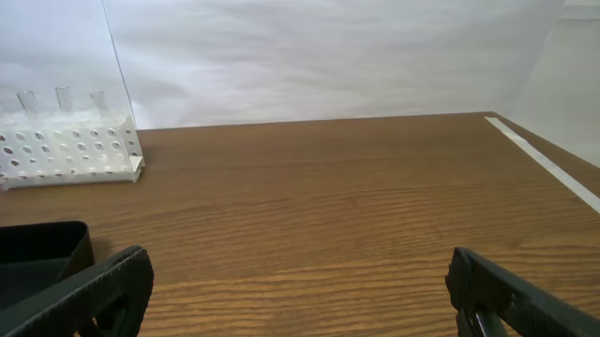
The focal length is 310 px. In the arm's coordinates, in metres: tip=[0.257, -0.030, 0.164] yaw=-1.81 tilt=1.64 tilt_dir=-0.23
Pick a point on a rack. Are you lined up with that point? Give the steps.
Rack: at (70, 151)
Where the gripper would land, going straight down: below the image
Error right in the image ≈ -0.330 m
Error up in the image ≈ 0.277 m
Image right, in the arm's axes = (cos(yaw), sin(yaw)) = (cos(-1.81), sin(-1.81)) = (-0.237, -0.972)
Image up, in the arm's axes = (-sin(yaw), cos(yaw)) = (0.972, -0.237)
Move = error right × image right + error up × image up = -0.330 × (-0.237, -0.972) + 0.277 × (0.972, -0.237) = (0.347, 0.255) m
Target = tip + move = (0.257, -0.030) + (0.347, 0.255) = (0.604, 0.225) m
Length of the move = √(0.347² + 0.255²) = 0.431 m
Lined up (within 0.02 m)? 0.431 ≥ 0.02, so no
